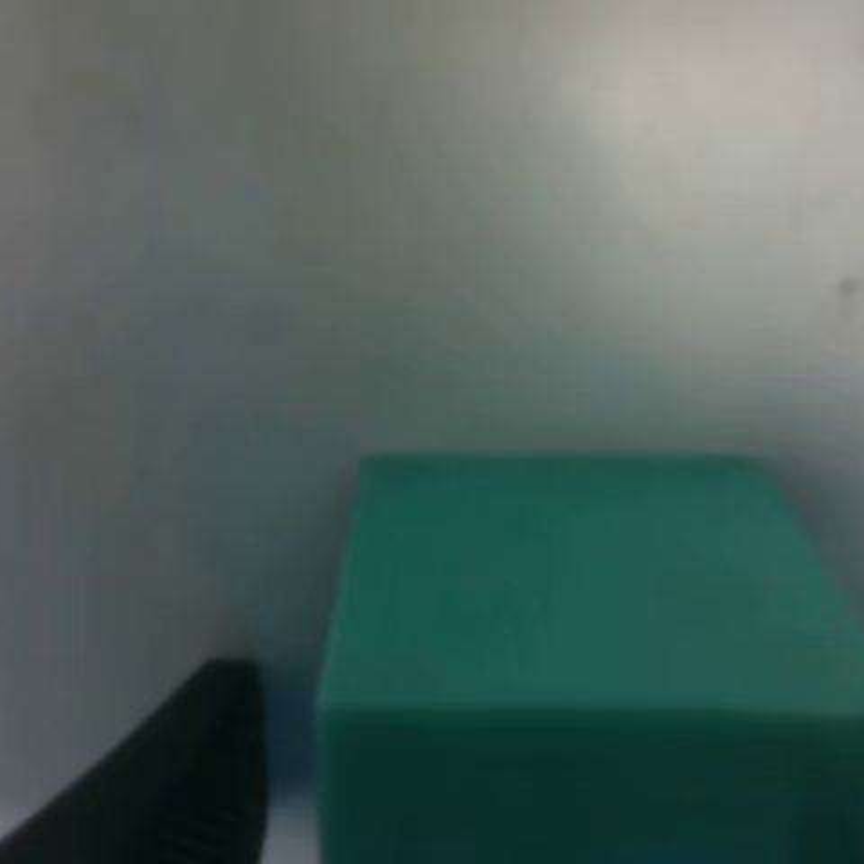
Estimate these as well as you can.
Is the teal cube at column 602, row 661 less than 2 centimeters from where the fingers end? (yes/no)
no
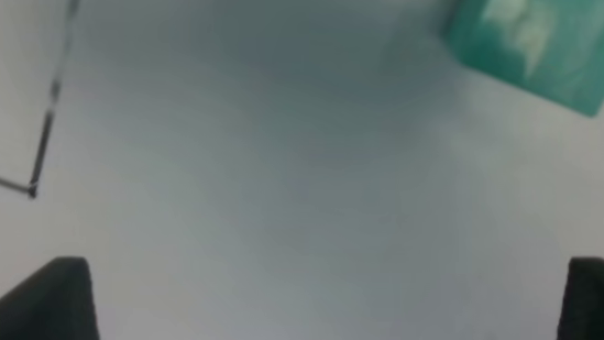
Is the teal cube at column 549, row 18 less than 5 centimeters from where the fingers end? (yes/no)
no
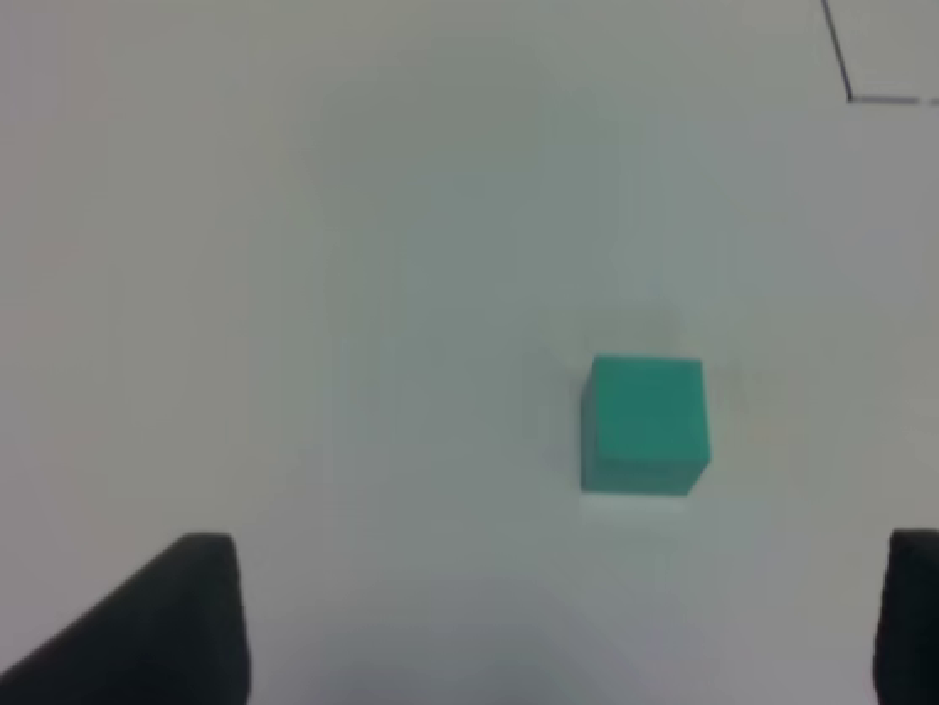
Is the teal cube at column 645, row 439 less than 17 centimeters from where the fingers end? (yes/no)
no
